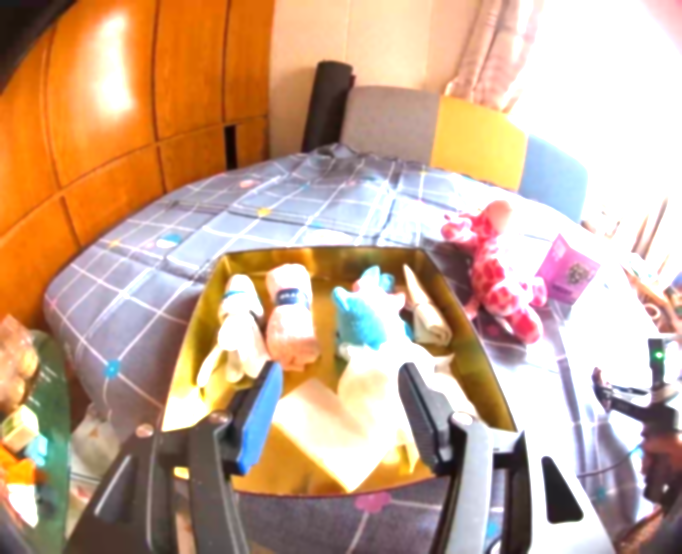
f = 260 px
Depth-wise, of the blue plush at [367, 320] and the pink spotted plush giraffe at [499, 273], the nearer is the blue plush.
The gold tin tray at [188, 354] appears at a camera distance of 210 mm.
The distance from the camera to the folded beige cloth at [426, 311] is 273 mm.
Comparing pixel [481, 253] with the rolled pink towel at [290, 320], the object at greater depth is pixel [481, 253].
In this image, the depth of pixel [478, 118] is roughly 733 mm.
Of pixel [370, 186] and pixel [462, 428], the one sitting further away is pixel [370, 186].
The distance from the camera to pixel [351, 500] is 160 mm.
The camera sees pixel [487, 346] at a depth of 287 mm.
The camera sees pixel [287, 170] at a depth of 738 mm.
